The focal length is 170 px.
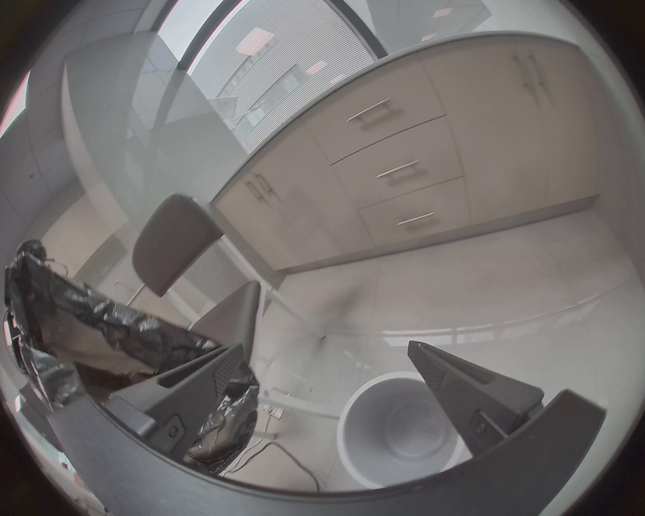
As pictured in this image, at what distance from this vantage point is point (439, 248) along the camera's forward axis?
74.9 centimetres

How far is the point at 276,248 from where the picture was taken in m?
1.10

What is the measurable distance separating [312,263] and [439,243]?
30.66 inches

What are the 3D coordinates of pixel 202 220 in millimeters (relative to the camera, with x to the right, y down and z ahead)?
(-342, -109, 427)

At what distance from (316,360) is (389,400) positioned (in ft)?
1.33

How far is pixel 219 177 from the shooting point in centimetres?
103.2

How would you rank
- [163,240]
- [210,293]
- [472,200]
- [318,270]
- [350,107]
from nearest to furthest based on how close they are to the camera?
1. [163,240]
2. [350,107]
3. [472,200]
4. [210,293]
5. [318,270]

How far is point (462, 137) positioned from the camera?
15.66 inches

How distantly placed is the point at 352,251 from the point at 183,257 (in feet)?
2.48

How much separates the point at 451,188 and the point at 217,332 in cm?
88.6

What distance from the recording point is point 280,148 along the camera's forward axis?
25.01 inches

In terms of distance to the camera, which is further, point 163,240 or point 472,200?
point 472,200

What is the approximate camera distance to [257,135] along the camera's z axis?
1.12 m

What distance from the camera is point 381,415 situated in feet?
1.13

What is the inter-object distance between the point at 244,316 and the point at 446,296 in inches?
27.04

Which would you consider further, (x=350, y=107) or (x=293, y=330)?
(x=293, y=330)

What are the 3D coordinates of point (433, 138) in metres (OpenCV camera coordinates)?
(0.363, -0.395, 0.441)

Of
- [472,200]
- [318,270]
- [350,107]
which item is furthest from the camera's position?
[318,270]

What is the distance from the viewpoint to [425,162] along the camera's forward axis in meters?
0.51

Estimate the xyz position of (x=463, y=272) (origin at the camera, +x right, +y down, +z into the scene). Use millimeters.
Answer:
(572, 56, 589)

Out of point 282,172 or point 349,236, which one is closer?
point 282,172

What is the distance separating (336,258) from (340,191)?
473 millimetres

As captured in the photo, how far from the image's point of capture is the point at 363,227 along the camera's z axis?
0.79 m
